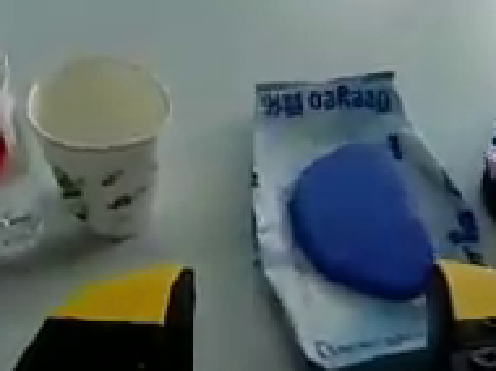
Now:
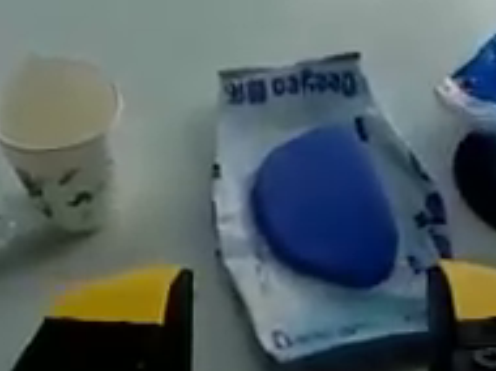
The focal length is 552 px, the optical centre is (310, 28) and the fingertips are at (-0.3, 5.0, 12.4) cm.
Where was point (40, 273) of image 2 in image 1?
[68, 275]
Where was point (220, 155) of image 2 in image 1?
[258, 165]
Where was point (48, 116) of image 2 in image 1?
[96, 115]
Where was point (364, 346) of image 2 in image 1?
[406, 356]
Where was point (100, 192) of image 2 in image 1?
[140, 196]
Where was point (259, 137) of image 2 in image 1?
[296, 149]
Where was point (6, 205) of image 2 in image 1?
[39, 204]
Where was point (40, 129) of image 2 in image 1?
[88, 127]
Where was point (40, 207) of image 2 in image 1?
[74, 208]
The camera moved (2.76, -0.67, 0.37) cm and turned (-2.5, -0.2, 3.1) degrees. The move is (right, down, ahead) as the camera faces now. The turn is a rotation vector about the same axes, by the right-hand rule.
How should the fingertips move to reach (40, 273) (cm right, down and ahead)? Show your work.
In image 1: (68, 275)
Lens distortion: too large to triangulate
Depth by eye ≈ 24.9 cm
Right of the camera ≈ -14.5 cm
Down from the camera ≈ 13.1 cm
Offset = (right, down, depth) - fingertips = (-14.5, 13.1, 24.9) - (-0.3, 5.0, 12.4) = (-14.2, 8.1, 12.5) cm
Between the fingers? no
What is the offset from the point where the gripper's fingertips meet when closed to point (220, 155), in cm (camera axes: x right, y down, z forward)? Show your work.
In image 1: (258, 165)
Lens distortion: small
Without the rotation = (258, 165) rotated by (2.5, 0.2, -3.1) degrees = (267, 142)
Shift in x = 267 - 220 = 47 px
Pixels from centre = 267 - 310 = -43 px
Depth = (focal length · move right - pixels from centre · move ahead) / shift = (552 · 2.76 - (-43) · 0.37) / 47 = (1523.52 - (-15.91)) / 47 = 1539.43 / 47 = 32.8 cm
Right of the camera ≈ -5.5 cm
Down from the camera ≈ 7.7 cm
Offset = (right, down, depth) - fingertips = (-5.5, 7.7, 32.8) - (-0.3, 5.0, 12.4) = (-5.2, 2.7, 20.4) cm
Between the fingers? no
